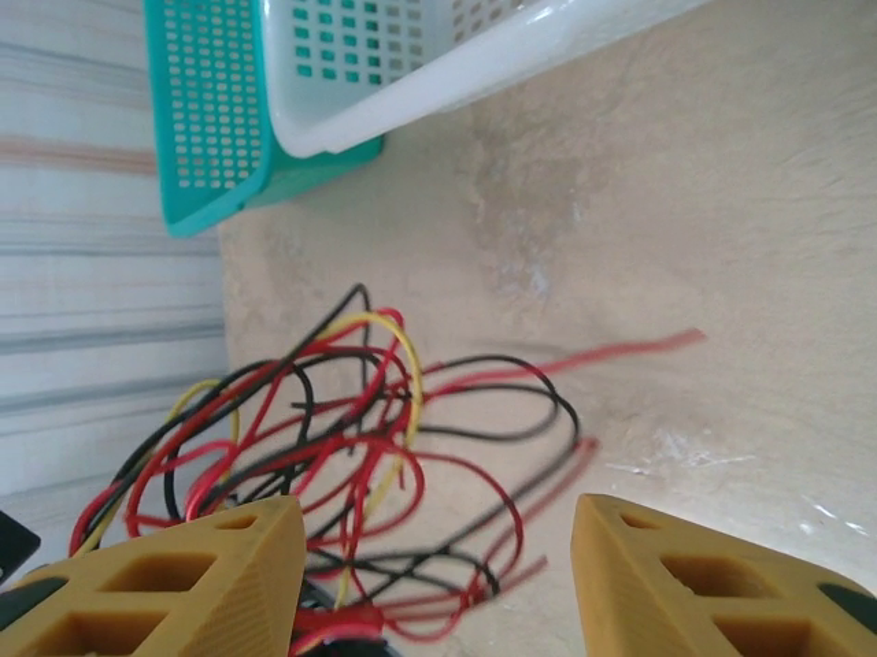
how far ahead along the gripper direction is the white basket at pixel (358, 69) Around 28.0 centimetres forward.
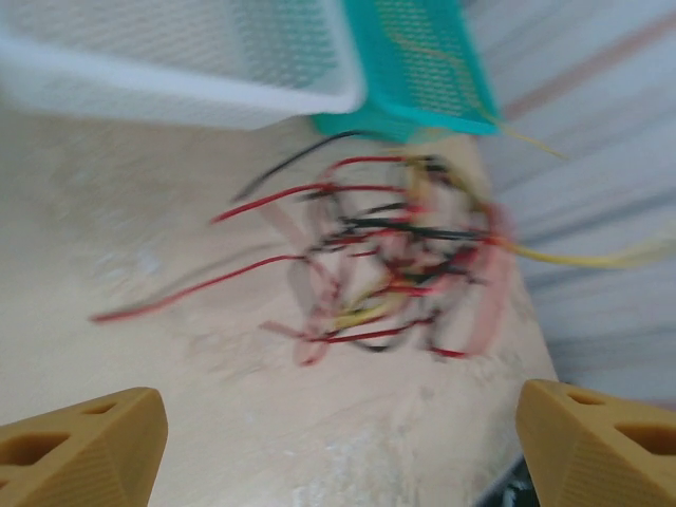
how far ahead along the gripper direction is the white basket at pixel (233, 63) Around 35.5 centimetres forward.
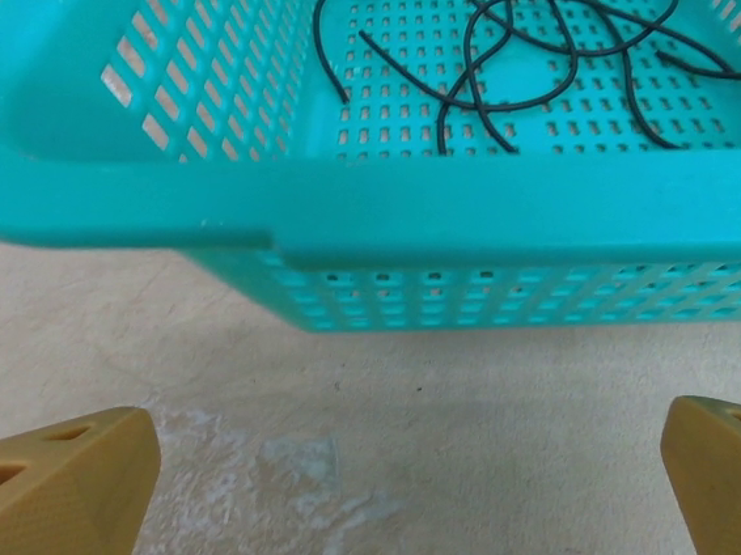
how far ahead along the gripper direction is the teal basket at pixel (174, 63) Around 7.5 centimetres forward.
